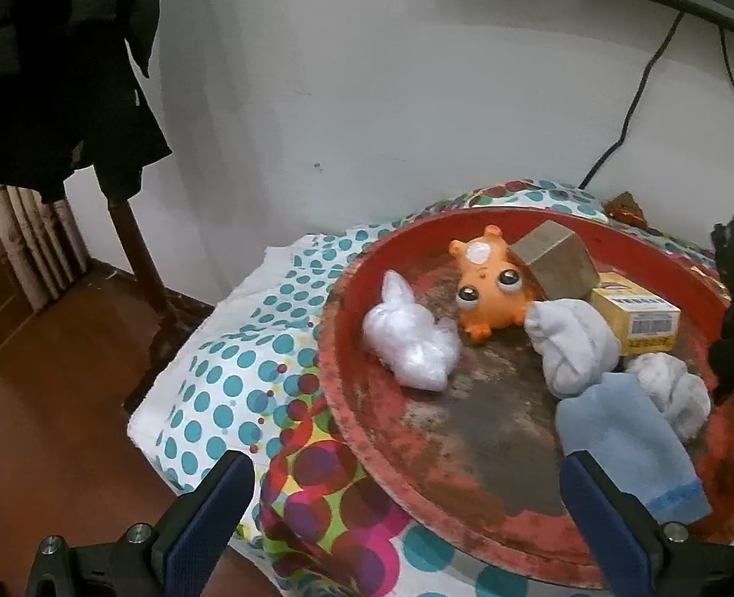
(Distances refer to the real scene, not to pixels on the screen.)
measured distance pixel x=227, y=373 to pixel x=308, y=585 ... 240 millimeters
camera range to pixel x=153, y=174 ... 977 millimeters
pixel x=696, y=214 observed depth ... 340 millimeters
pixel x=581, y=213 distance from viewpoint ... 364 millimeters
measured depth of pixel x=382, y=131 ... 554 millimeters
farther from lens, pixel x=227, y=373 or pixel x=308, y=585 ... pixel x=227, y=373
